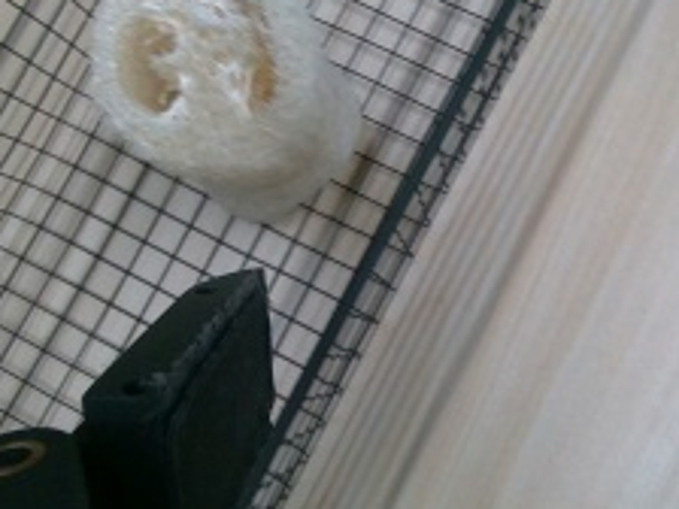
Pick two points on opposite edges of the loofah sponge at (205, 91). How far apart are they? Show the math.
Actual size ≈ 5.7 cm
Endpoints: (131, 145), (309, 18)
Size in the image = √((309 - 131)² + (145 - 18)²) = 219 px
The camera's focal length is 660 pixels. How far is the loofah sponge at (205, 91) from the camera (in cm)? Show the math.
Depth = focal length × actual size / size in the image = 660 × 5.7 / 219 = 17.2 cm
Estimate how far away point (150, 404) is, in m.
0.07
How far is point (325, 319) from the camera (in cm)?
23.7
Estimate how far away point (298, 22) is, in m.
0.16
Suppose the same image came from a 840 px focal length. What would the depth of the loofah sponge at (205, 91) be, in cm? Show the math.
Depth = focal length × actual size / size in the image = 840 × 5.7 / 219 = 21.9 cm
